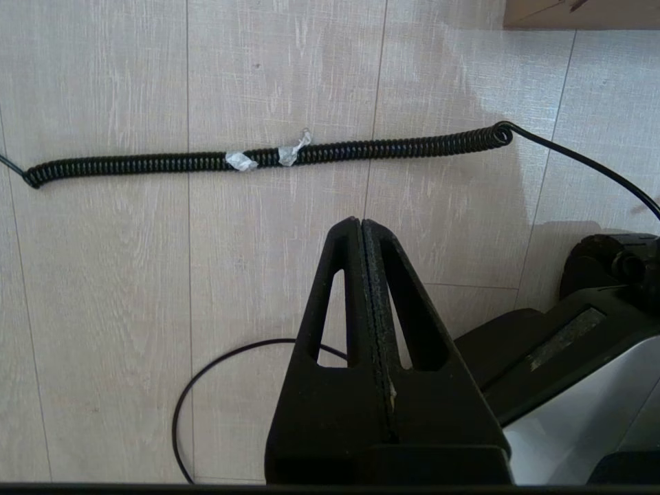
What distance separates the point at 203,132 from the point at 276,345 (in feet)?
0.876

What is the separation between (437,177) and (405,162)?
0.130 feet

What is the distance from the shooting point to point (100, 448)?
60.0 cm

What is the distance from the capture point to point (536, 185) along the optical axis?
1.636 feet

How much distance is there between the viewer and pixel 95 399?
0.579 metres

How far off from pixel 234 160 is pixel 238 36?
12.7 cm

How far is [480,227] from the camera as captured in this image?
1.675ft

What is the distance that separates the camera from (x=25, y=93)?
1.566 ft

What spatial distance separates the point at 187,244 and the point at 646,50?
533 millimetres

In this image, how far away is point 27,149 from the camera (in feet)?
1.616

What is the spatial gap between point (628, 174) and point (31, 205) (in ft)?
2.214

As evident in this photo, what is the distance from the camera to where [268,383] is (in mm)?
572

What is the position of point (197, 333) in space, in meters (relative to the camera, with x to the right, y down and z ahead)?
(-0.165, 0.107, 0.551)

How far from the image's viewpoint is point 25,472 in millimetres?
616

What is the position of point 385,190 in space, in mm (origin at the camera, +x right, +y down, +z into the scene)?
(61, -64, 501)

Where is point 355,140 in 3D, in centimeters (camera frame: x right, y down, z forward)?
(2.7, -11.6, 48.8)

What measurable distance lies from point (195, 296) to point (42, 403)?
0.891ft

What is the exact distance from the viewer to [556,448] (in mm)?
347
